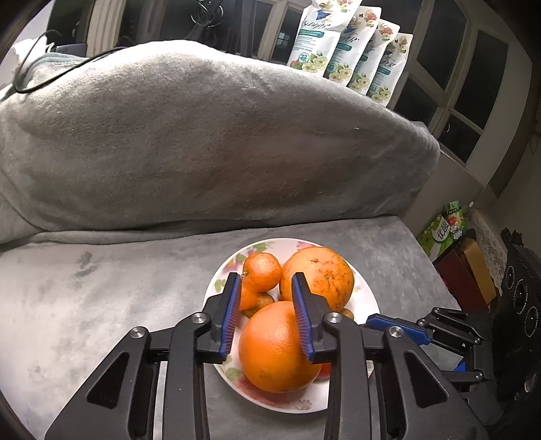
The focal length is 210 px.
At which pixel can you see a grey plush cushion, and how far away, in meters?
(101, 304), 0.148 meters

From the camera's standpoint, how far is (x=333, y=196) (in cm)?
28.9

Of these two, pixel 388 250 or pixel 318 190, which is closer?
pixel 318 190

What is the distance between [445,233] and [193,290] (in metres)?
0.784

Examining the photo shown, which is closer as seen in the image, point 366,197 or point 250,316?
point 250,316

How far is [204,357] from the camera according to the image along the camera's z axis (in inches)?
2.55

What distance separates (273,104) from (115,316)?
24.5 centimetres

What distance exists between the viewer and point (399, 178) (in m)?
0.305

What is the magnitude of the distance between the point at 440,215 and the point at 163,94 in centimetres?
82.4

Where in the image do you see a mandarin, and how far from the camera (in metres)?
(263,272), 0.176 metres

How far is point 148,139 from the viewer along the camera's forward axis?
5.46 inches

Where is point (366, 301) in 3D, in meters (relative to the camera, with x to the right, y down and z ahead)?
(0.111, 0.085, 0.203)

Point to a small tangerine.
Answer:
(246, 298)

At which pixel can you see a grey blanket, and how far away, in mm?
(203, 135), 154 mm

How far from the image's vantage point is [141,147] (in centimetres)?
14.0

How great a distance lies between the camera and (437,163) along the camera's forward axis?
303mm

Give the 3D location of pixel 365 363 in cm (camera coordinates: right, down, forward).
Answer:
(3.3, 4.6, 5.2)

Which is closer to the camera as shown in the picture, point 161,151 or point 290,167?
point 161,151

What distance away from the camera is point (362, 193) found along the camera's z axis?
301 millimetres

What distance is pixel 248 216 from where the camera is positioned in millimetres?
254

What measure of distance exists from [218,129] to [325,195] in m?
0.181
